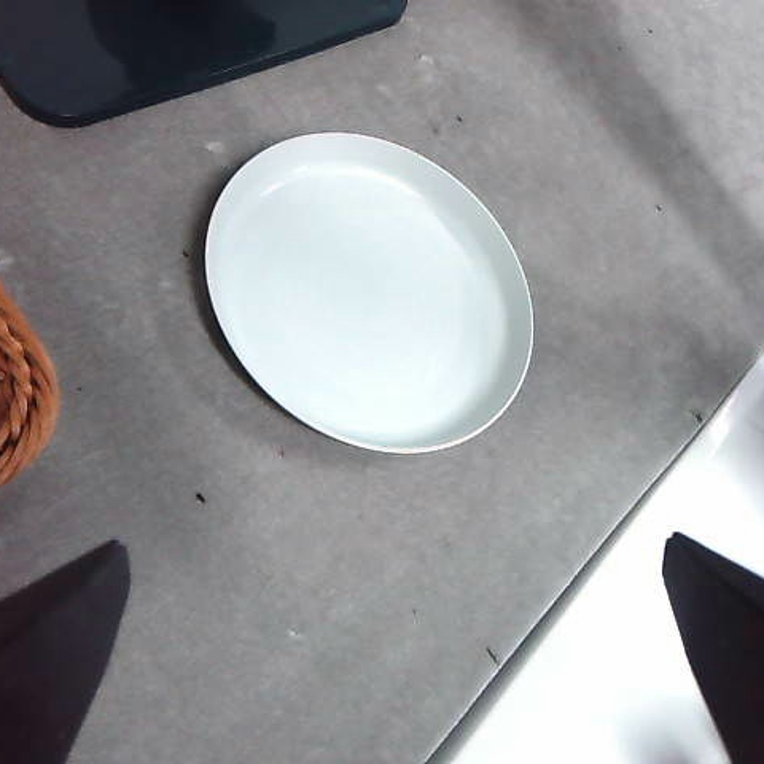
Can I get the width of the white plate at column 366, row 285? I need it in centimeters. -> 18.7 centimeters, roughly.
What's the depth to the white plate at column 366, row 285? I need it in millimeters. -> The depth is 397 millimeters.
